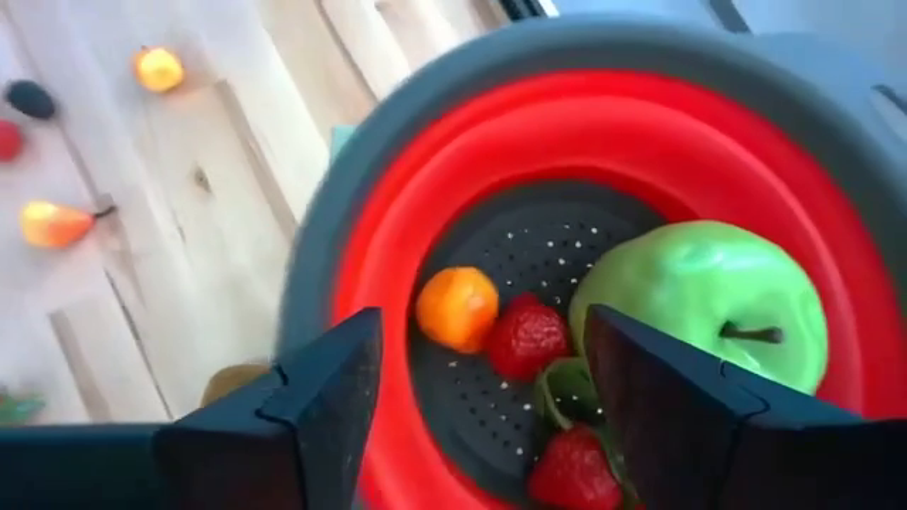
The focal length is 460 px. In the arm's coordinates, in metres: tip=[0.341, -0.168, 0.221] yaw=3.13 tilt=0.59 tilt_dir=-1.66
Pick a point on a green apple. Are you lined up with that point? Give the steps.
Green apple: at (702, 303)
Spot straight below the gripper: (470, 341)
Offset right in the picture: about 0.063 m
Offset up in the picture: about 0.010 m
Picture right, in the arm's axes = (cos(yaw), sin(yaw)) = (cos(3.13), sin(3.13)) = (-1.000, 0.012)
Picture up, in the arm's axes = (-sin(yaw), cos(yaw)) = (-0.012, -1.000)
Move = offset right * picture right + offset up * picture up = 0.063 * (-1.000, 0.012) + 0.010 * (-0.012, -1.000) = (-0.063, -0.009) m
Goal = tip + move = (0.341, -0.168) + (-0.063, -0.009) = (0.278, -0.177) m
Length of the move = sqrt((-0.063)^2 + (-0.009)^2) = 0.064 m
Lined up (within 0.02 m)? 0.064 >= 0.02, so no
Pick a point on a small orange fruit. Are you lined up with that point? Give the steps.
Small orange fruit: at (457, 308)
Spot straight below the gripper: (470, 341)
Offset right in the picture: about -0.005 m
Offset up in the picture: about 0.012 m
Picture right, in the arm's axes = (cos(yaw), sin(yaw)) = (cos(3.13), sin(3.13)) = (-1.000, 0.012)
Picture up, in the arm's axes = (-sin(yaw), cos(yaw)) = (-0.012, -1.000)
Move = offset right * picture right + offset up * picture up = -0.005 * (-1.000, 0.012) + 0.012 * (-0.012, -1.000) = (0.005, -0.012) m
Goal = tip + move = (0.341, -0.168) + (0.005, -0.012) = (0.346, -0.180) m
Length of the move = sqrt(0.005^2 + (-0.012)^2) = 0.013 m
Lined up (within 0.02 m)? 0.013 < 0.02, so yes
